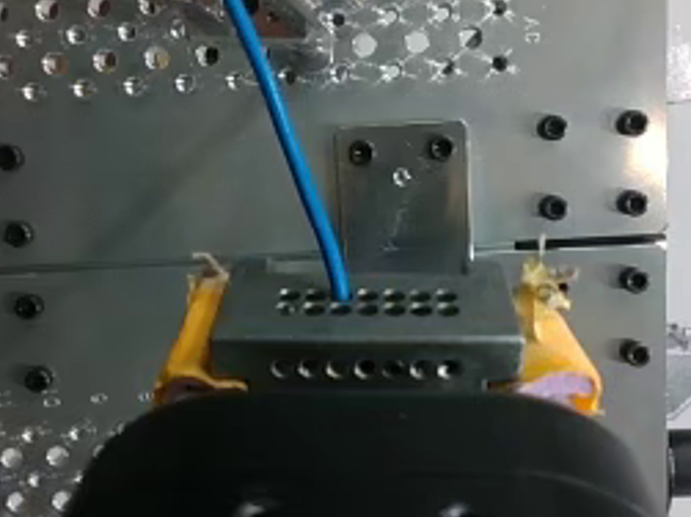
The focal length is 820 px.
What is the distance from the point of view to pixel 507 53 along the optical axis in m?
0.31

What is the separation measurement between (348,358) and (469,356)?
0.02m

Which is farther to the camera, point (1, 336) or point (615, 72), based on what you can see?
point (1, 336)

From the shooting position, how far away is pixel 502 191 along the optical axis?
1.055 feet

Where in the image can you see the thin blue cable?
(279, 127)

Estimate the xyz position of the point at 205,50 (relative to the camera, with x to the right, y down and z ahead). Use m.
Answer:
(-0.054, -0.080, 0.321)

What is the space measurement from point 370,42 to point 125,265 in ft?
0.44

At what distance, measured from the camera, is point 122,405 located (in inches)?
13.73

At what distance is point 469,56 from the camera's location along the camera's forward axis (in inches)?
12.33

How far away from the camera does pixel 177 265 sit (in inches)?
13.22

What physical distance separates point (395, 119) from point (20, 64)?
0.484 feet

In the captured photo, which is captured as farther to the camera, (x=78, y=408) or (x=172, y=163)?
(x=78, y=408)

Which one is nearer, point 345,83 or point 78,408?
point 345,83

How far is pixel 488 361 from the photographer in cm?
11.3

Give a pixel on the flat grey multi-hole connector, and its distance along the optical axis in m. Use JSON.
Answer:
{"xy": [356, 334], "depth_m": 0.113}

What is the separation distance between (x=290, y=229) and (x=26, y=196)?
0.11 meters

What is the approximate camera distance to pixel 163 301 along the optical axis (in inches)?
13.34

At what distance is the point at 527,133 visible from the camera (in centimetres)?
31.7

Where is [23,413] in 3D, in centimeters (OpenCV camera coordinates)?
(-13.6, 6.6, 35.2)
